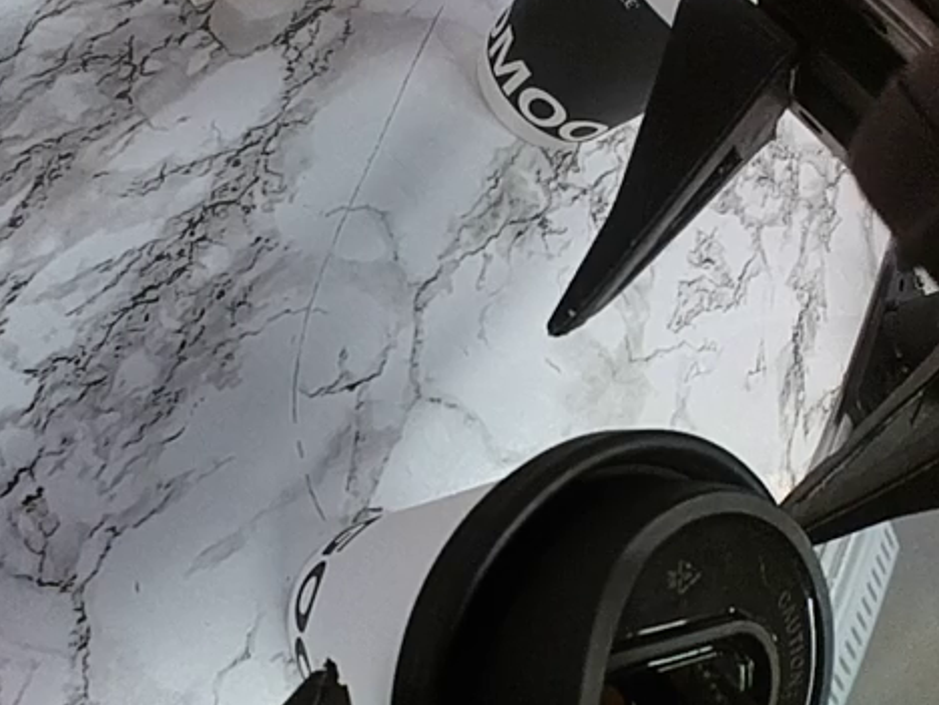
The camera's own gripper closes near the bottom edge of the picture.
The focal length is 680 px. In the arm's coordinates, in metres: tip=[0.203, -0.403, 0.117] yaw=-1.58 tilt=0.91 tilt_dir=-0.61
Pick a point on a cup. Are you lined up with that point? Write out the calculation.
Cup: pixel (516, 627)
Spot straight below the gripper: (514, 703)
Gap right in the picture ~ -0.007 m
Gap up in the picture ~ 0.013 m
Picture right, in the arm's axes = (cos(yaw), sin(yaw)) = (cos(-1.58), sin(-1.58)) = (-0.009, -1.000)
Picture up, in the arm's axes = (-sin(yaw), cos(yaw)) = (1.000, -0.009)
Move = gap right * picture right + gap up * picture up = -0.007 * (-0.009, -1.000) + 0.013 * (1.000, -0.009) = (0.013, 0.007) m
Target = tip + move = (0.203, -0.403) + (0.013, 0.007) = (0.216, -0.396) m
Length of the move = sqrt(0.013**2 + 0.007**2) = 0.015 m
Lined up (within 0.02 m)? 0.015 < 0.02, so yes
